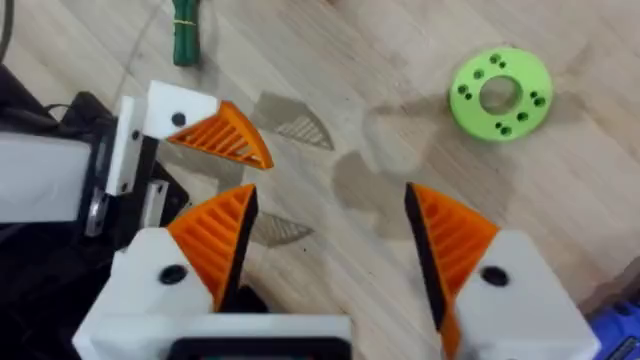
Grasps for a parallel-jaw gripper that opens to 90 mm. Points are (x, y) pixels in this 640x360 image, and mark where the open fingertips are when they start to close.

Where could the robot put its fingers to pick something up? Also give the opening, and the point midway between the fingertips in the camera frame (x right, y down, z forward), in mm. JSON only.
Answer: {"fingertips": [[496, 96], [499, 149]], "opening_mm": 52, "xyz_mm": [173, -51, 363]}

